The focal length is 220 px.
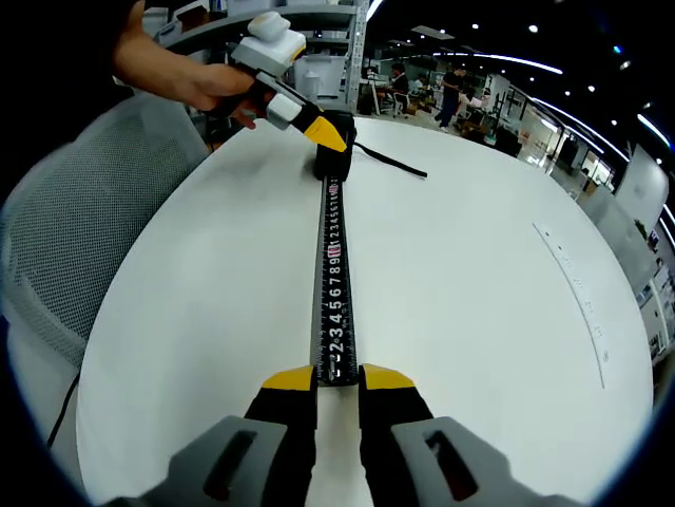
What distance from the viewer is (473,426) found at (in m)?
0.103

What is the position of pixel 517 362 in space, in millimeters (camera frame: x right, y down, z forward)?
(151, 88, 133)

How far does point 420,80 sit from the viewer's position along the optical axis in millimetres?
3785

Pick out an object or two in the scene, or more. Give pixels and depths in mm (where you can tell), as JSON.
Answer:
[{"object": "mesh chair", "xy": [85, 255]}, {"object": "case", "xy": [335, 158], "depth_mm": 254}]

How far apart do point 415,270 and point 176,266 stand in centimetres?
22.4

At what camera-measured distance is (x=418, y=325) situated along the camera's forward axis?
0.156m

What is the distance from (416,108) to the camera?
12.736 feet

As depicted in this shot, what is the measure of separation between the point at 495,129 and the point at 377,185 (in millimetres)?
5240

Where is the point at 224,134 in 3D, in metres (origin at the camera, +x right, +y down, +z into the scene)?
(-0.869, -0.923, 1.275)

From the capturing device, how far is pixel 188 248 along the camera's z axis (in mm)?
186

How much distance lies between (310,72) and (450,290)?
1234 mm

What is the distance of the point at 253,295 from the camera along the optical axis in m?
0.161

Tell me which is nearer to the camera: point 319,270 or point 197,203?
point 319,270

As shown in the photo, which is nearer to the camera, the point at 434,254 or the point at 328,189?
the point at 434,254

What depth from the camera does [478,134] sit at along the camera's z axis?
3528 millimetres

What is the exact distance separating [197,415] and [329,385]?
9.4 cm

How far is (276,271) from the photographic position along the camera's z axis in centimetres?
17.8

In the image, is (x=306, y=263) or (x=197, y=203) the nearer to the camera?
(x=306, y=263)
